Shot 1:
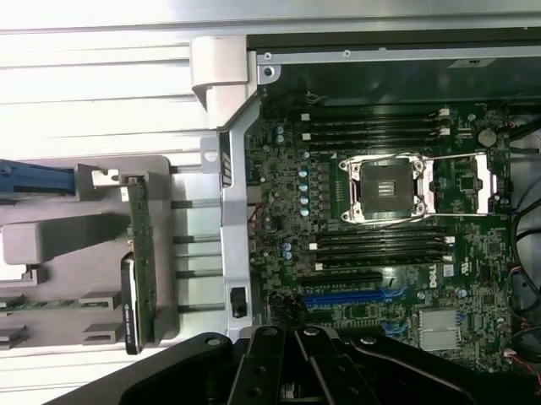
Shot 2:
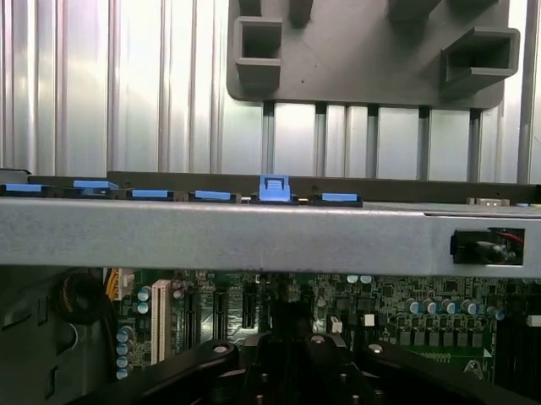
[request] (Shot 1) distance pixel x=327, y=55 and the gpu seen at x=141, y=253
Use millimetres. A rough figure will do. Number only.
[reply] 231
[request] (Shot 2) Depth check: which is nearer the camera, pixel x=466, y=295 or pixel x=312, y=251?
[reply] pixel x=312, y=251
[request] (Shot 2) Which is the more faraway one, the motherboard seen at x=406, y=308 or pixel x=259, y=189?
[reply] motherboard seen at x=406, y=308
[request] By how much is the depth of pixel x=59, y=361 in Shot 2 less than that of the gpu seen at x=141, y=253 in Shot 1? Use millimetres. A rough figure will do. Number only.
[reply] 123
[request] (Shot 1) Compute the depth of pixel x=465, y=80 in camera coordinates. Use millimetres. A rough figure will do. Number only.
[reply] 288
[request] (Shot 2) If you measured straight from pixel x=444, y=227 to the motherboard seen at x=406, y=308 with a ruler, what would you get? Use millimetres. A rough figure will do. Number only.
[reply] 174
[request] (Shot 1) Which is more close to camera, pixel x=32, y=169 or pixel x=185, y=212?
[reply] pixel x=32, y=169
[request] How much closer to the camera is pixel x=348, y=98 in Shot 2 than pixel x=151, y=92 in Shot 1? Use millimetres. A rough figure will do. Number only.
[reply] 122
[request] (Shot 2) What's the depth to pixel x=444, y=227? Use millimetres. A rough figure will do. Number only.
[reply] 86
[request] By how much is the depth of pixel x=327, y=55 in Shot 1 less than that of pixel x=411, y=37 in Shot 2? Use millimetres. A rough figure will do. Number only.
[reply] 36
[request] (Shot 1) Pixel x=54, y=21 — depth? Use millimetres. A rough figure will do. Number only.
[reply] 366
